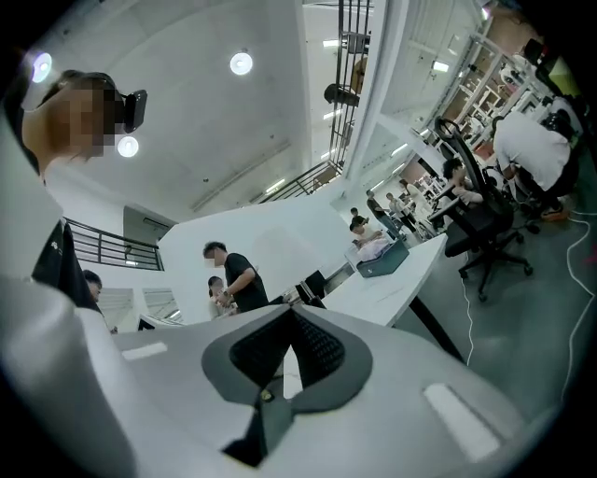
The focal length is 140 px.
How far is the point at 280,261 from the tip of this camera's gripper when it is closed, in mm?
250

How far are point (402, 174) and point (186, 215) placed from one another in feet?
33.080

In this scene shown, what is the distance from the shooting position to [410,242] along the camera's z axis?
9.103ft

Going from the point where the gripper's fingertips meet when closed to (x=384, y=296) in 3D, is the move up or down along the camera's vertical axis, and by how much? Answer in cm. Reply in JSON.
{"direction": "down", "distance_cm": 13.4}

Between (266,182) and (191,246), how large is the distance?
203.93 inches

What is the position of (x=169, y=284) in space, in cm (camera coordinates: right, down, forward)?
(-283.3, 106.7, 243.4)

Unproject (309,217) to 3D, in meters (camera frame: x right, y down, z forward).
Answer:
(0.236, -0.351, 2.507)

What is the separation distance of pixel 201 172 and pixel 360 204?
6.220 meters

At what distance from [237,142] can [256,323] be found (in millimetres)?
5868

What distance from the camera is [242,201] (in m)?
6.979

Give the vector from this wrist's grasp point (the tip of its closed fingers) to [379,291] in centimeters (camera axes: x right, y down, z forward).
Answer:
(30.0, 14.1, 33.0)

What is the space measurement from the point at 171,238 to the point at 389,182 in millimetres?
8391

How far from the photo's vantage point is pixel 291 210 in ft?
8.493

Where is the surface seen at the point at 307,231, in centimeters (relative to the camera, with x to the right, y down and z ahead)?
(19.3, -7.9, 240.6)

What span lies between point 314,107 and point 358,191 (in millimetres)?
3637

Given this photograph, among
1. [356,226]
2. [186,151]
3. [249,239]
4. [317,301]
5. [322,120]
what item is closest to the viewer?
[317,301]

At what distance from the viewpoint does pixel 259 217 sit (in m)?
2.623

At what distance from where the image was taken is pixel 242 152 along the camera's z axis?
481.1 cm

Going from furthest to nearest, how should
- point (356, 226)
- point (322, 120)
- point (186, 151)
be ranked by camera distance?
point (322, 120), point (186, 151), point (356, 226)

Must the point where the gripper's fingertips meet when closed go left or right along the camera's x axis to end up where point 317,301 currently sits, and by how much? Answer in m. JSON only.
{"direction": "right", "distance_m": 0.070}

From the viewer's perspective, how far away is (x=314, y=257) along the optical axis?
1.213ft

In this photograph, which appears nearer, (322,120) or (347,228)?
(347,228)

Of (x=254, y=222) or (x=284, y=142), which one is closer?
(x=254, y=222)

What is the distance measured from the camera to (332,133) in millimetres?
3619

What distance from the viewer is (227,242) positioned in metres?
2.532

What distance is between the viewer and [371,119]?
2155mm
